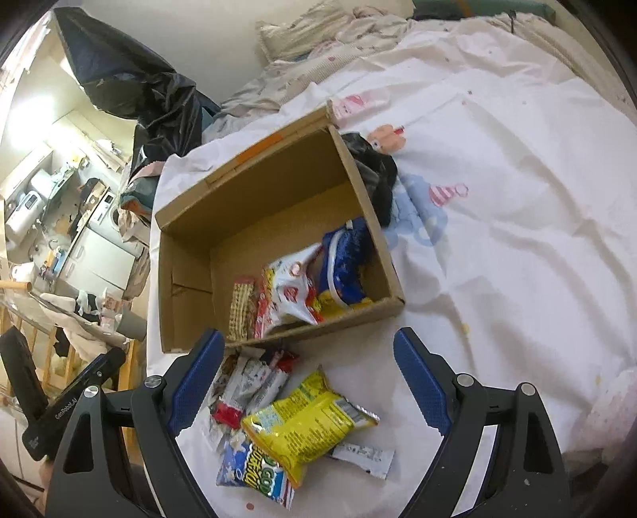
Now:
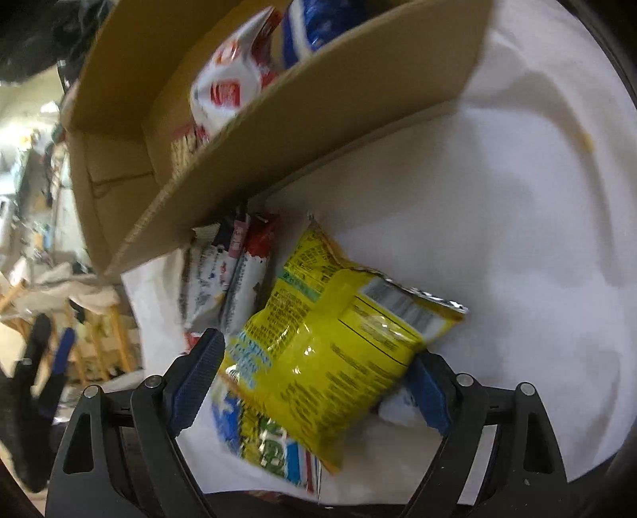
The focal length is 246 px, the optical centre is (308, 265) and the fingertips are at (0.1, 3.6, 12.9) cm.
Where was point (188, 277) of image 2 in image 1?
[234, 371]
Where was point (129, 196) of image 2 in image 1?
[193, 303]
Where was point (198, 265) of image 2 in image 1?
[244, 367]
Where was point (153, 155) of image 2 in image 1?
[214, 281]
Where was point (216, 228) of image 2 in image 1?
[262, 351]
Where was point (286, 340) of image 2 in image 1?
[293, 414]
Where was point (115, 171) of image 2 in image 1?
[187, 280]
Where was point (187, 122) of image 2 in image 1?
[249, 275]
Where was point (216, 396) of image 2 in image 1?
[235, 443]
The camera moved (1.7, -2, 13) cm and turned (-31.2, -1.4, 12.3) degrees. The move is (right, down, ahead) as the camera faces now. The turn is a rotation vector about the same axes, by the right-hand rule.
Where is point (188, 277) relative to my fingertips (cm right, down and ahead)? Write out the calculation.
Match in image 1: (234, 371)
Lens distortion: large, but it mostly cancels out here
Corrected for the turn = (234, 371) rotated by (31.2, 1.4, -12.3) degrees = (255, 243)
Shift in x = 255 - 188 = 67 px
Pixels from centre = 255 - 308 = -53 px
Depth = (focal length × move right - pixels from centre × move ahead) / shift = (246 × 1.7 - (-53) × 13) / 67 = (418.2 - (-689)) / 67 = 1107.2 / 67 = 16.5 cm
Right of the camera ≈ -8.8 cm
Down from the camera ≈ 0.9 cm
From the fingertips = (right, down, depth) - fingertips = (-8.8, 0.9, 16.5) - (0.1, 3.6, 12.9) = (-8.9, -2.7, 3.6) cm
If I closed now, would that point be between the fingertips? no
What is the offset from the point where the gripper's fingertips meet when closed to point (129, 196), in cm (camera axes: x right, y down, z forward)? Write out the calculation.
Match in image 1: (193, 303)
Lens distortion: too large to triangulate
Depth by eye ≈ 19.3 cm
Right of the camera ≈ -18.1 cm
Down from the camera ≈ -7.0 cm
From the fingertips = (right, down, depth) - fingertips = (-18.1, -7.0, 19.3) - (0.1, 3.6, 12.9) = (-18.2, -10.6, 6.4) cm
If I closed now, would that point be between the fingertips? no
